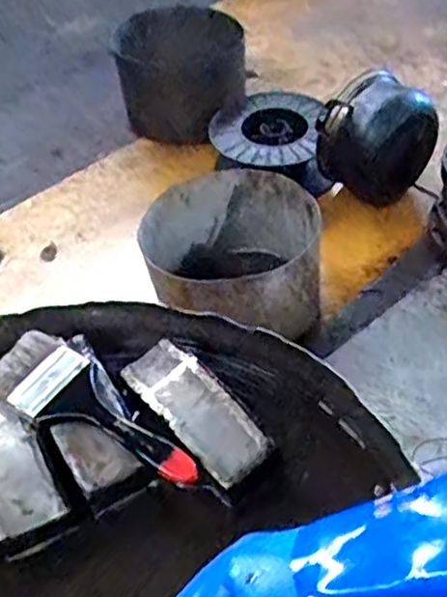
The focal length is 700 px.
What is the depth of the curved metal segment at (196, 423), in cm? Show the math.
Edges: (146, 352), (253, 470)
Physical span ≈ 14.0 cm
Span in pixels = √((253 − 146)² + (470 − 352)²) = 159 px
Depth = focal length × physical span / span in pixels = 700 × 14.0 / 159 = 61.6 cm
